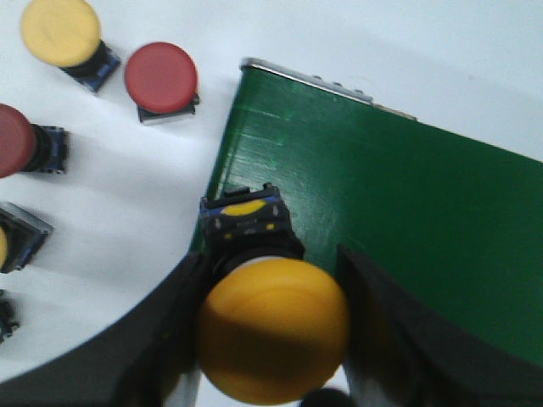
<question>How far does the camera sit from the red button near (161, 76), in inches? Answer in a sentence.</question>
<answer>Measured from the camera, the red button near (161, 76) is 8.7 inches away.</answer>
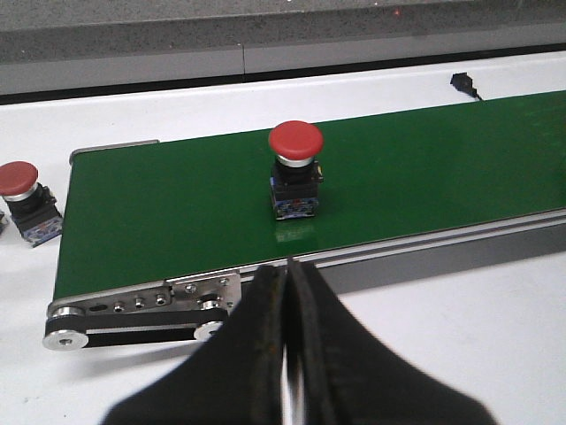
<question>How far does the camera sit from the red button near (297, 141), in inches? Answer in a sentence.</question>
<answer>Measured from the camera, the red button near (297, 141) is 11.4 inches away.</answer>
